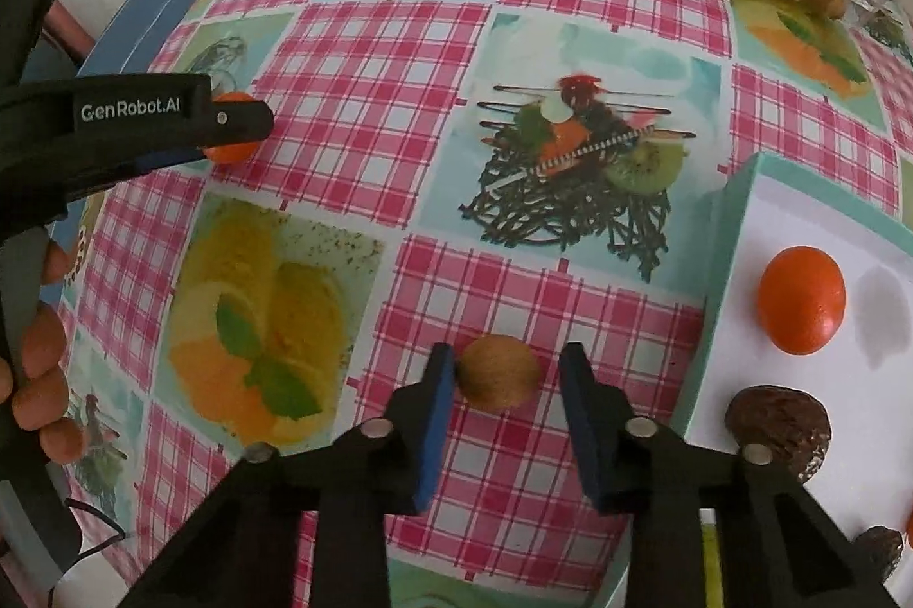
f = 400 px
Quick one: is the small tan fruit at pixel x=499, y=372 under 5 cm wide? Answer: yes
How distant is the small tan fruit at pixel x=499, y=372 from the dark brown fruit at pixel x=781, y=418? Measure in cm. No need to be exact. Answer: 10
